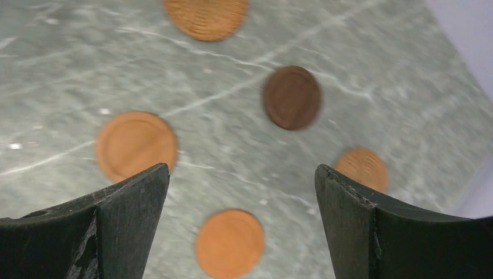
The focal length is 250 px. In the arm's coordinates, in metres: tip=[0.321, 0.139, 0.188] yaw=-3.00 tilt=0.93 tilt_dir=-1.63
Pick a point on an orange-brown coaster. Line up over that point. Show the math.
Orange-brown coaster: pixel (136, 142)
Going straight down, the gripper lands at: (211, 157)
Offset right in the image ≈ -0.088 m
Offset up in the image ≈ 0.018 m
Image right, in the arm's axes = (cos(yaw), sin(yaw)) = (cos(-3.00), sin(-3.00)) = (-0.990, -0.141)
Image up, in the arm's axes = (-sin(yaw), cos(yaw)) = (0.141, -0.990)
Move = offset right × image right + offset up × image up = -0.088 × (-0.990, -0.141) + 0.018 × (0.141, -0.990) = (0.090, -0.005) m
New position = tip + move = (0.321, 0.139) + (0.090, -0.005) = (0.411, 0.134) m
Length of the move = √(0.090² + (-0.005)²) = 0.090 m
Lined up before moving (within 0.02 m)? 0.090 ≥ 0.02, so no
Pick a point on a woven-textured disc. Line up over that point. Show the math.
Woven-textured disc: pixel (207, 18)
Going straight down, the gripper lands at: (211, 157)
Offset right in the image ≈ -0.006 m
Offset up in the image ≈ 0.175 m
Image right, in the arm's axes = (cos(yaw), sin(yaw)) = (cos(-3.00), sin(-3.00)) = (-0.990, -0.141)
Image up, in the arm's axes = (-sin(yaw), cos(yaw)) = (0.141, -0.990)
Move = offset right × image right + offset up × image up = -0.006 × (-0.990, -0.141) + 0.175 × (0.141, -0.990) = (0.031, -0.172) m
New position = tip + move = (0.321, 0.139) + (0.031, -0.172) = (0.352, -0.033) m
Length of the move = √(0.031² + (-0.172)²) = 0.175 m
Lined up before moving (within 0.02 m)? 0.175 ≥ 0.02, so no
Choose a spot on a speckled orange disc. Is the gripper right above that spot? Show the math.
Speckled orange disc: pixel (360, 165)
Going straight down, the gripper lands at: (211, 157)
Offset right in the image ≈ 0.221 m
Offset up in the image ≈ -0.015 m
Image right, in the arm's axes = (cos(yaw), sin(yaw)) = (cos(-3.00), sin(-3.00)) = (-0.990, -0.141)
Image up, in the arm's axes = (-sin(yaw), cos(yaw)) = (0.141, -0.990)
Move = offset right × image right + offset up × image up = 0.221 × (-0.990, -0.141) + (-0.015) × (0.141, -0.990) = (-0.221, -0.016) m
New position = tip + move = (0.321, 0.139) + (-0.221, -0.016) = (0.100, 0.123) m
Length of the move = √((-0.221)² + (-0.016)²) = 0.222 m
Lined up (within 0.02 m)? 0.222 ≥ 0.02, so no
